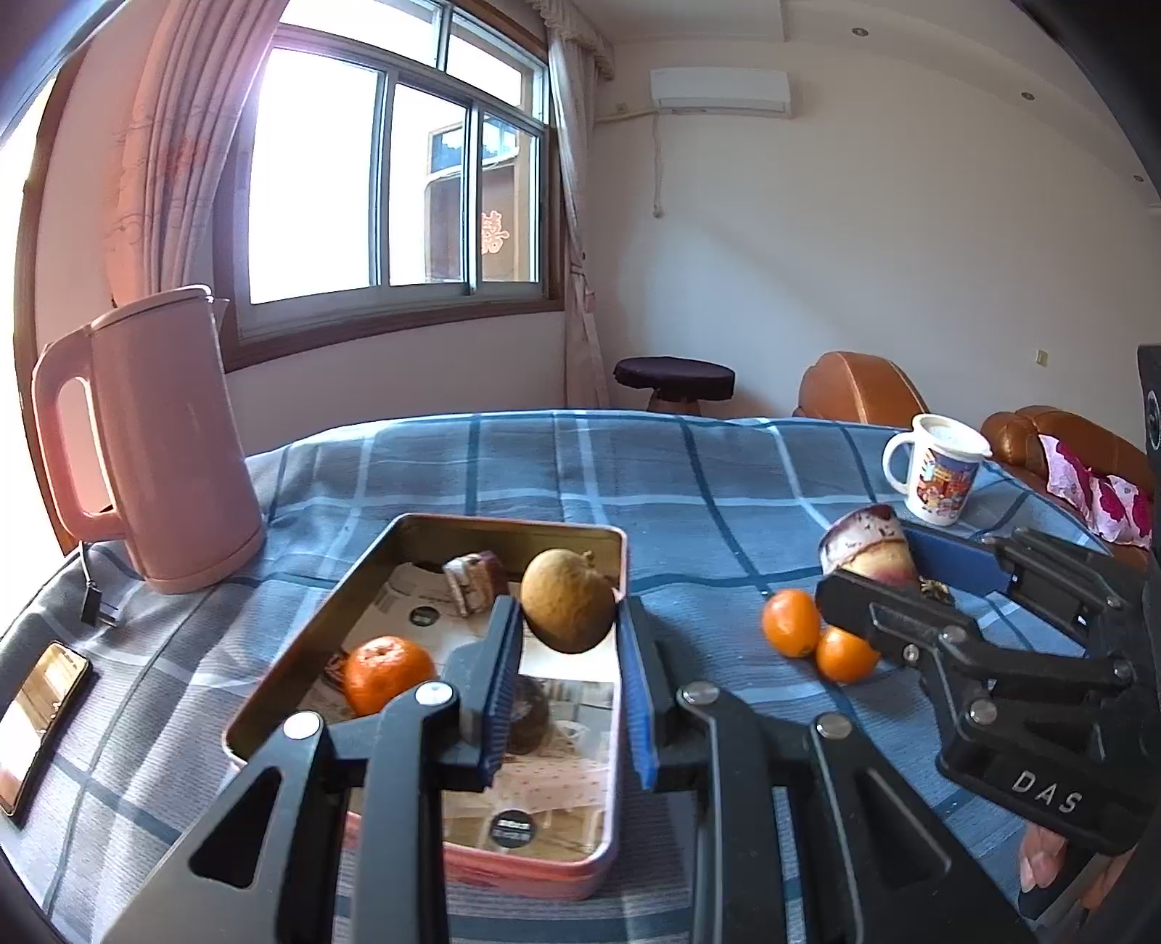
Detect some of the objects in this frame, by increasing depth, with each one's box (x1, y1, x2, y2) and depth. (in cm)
- orange fruit: [343, 636, 437, 716]; 17.1 cm
- orange fruit: [761, 589, 821, 658]; 21.7 cm
- white printed mug: [882, 414, 991, 526]; 31.9 cm
- brown leather sofa: [794, 351, 929, 427]; 120.5 cm
- dark round stool: [614, 356, 735, 415]; 199.2 cm

